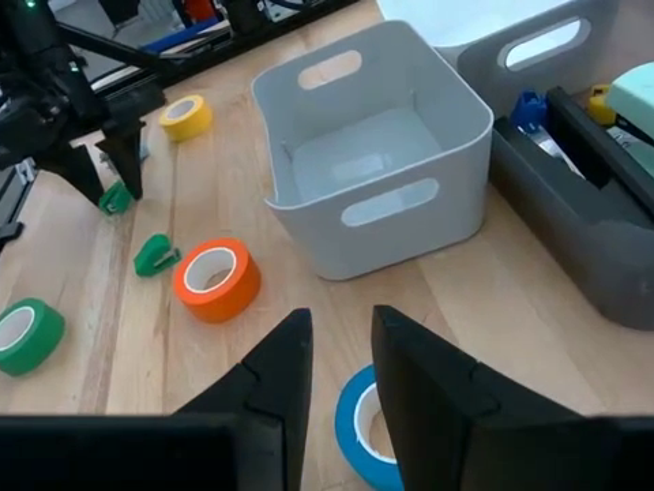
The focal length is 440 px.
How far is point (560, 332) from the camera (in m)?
0.23
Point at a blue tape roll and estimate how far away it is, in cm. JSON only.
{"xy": [375, 468], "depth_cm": 20.1}
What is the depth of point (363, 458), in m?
0.20
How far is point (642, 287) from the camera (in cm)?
19.2
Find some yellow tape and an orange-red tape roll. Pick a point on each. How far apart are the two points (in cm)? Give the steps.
Yellow tape: pixel (184, 117), depth ≈ 51.5 cm
Orange-red tape roll: pixel (218, 302), depth ≈ 30.9 cm
Gap across the image ≈ 20.5 cm
Depth gap = 51.5 - 30.9 = 20.6 cm
Total distance = sqrt(gap across the image^2 + depth gap^2) = sqrt(20.5^2 + 20.6^2) = 29.1 cm
